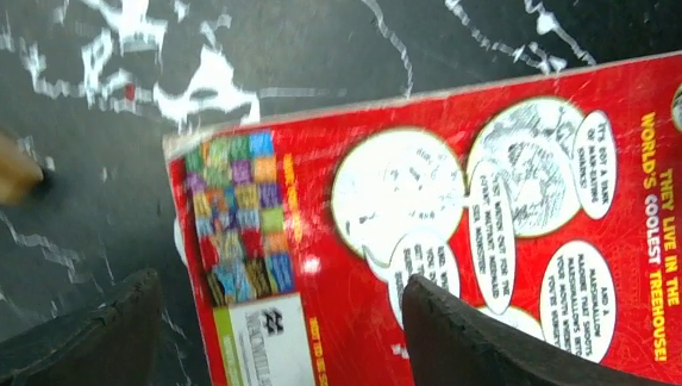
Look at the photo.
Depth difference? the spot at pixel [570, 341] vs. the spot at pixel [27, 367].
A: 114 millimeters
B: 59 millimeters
A
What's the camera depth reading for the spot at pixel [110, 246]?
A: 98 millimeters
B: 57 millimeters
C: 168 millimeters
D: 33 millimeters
C
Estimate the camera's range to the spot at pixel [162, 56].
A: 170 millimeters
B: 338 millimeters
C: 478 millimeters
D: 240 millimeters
A
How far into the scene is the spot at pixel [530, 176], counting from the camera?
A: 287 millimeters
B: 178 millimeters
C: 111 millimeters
B
